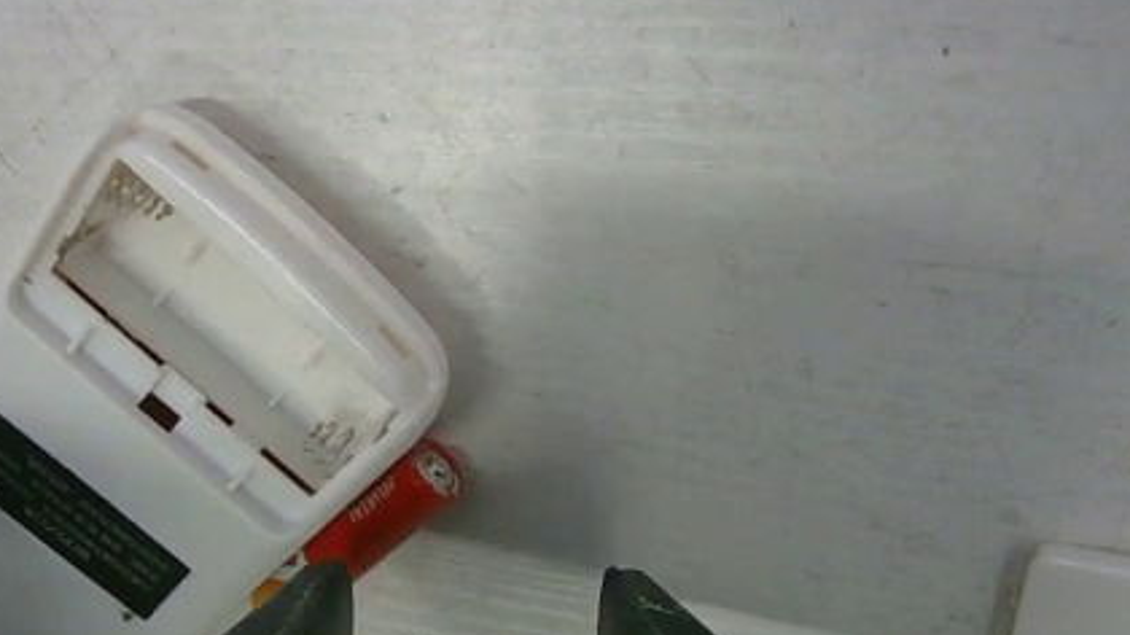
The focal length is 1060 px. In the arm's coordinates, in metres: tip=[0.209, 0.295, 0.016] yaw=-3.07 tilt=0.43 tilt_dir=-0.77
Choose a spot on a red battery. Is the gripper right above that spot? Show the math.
Red battery: at (391, 507)
Where the gripper would land: (495, 539)
Offset right in the image ≈ -0.013 m
Offset up in the image ≈ 0.009 m
Image right, in the arm's axes = (cos(yaw), sin(yaw)) = (cos(-3.07), sin(-3.07)) = (-0.997, -0.072)
Image up, in the arm's axes = (-sin(yaw), cos(yaw)) = (0.072, -0.997)
Move = offset right · image right + offset up · image up = -0.013 · (-0.997, -0.072) + 0.009 · (0.072, -0.997) = (0.014, -0.008) m
New position = tip + move = (0.209, 0.295) + (0.014, -0.008) = (0.223, 0.287) m
Length of the move = √(0.014² + (-0.008)²) = 0.016 m
Lined up (within 0.02 m)? 0.016 < 0.02, so yes
